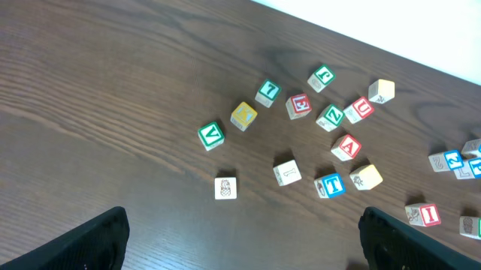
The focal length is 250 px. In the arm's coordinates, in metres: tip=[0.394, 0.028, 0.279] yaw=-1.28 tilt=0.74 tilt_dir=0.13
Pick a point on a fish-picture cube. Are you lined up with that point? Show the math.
Fish-picture cube: at (211, 135)
Where the gripper would land, going straight down: (214, 208)
Error right in the image ~ -0.009 m
Error up in the image ~ 0.106 m
Image right, in the arm's axes = (cos(yaw), sin(yaw)) = (cos(-1.28), sin(-1.28)) = (0.287, -0.958)
Image up, in the arm's axes = (-sin(yaw), cos(yaw)) = (0.958, 0.287)
Move = error right * image right + error up * image up = -0.009 * (0.287, -0.958) + 0.106 * (0.958, 0.287) = (0.099, 0.039) m
New position = tip + move = (0.394, 0.028) + (0.099, 0.039) = (0.493, 0.067) m
Length of the move = sqrt(0.099**2 + 0.039**2) = 0.106 m
Lined up (within 0.02 m)? 0.106 >= 0.02, so no
